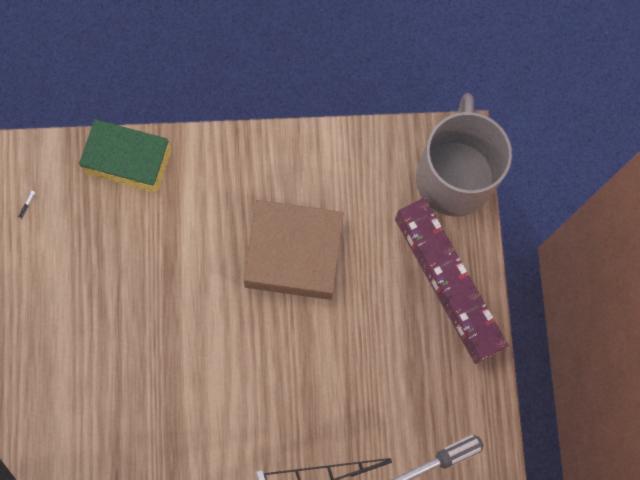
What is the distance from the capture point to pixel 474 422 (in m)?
1.06

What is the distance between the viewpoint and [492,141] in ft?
3.56

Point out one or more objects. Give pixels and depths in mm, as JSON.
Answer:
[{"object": "screwdriver", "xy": [447, 457], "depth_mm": 933}, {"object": "box", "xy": [293, 249], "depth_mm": 1063}]

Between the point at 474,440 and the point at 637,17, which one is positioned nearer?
the point at 474,440

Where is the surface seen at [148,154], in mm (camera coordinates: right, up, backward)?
(-193, 96, -1092)

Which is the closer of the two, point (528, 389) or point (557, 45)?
point (528, 389)

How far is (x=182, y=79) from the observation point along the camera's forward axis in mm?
2006

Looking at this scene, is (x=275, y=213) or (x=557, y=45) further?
(x=557, y=45)

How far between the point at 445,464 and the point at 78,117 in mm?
1300

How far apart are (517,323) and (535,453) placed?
0.821 feet

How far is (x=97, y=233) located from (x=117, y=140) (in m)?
0.11

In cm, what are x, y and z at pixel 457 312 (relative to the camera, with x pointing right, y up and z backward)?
(14.9, -7.9, -105.3)

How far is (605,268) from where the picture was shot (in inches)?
60.65

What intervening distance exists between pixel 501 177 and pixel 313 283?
0.761ft

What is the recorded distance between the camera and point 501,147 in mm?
1068

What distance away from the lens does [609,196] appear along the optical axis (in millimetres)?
1507

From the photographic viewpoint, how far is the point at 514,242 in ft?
6.37

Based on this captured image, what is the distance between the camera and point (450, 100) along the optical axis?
6.602 feet
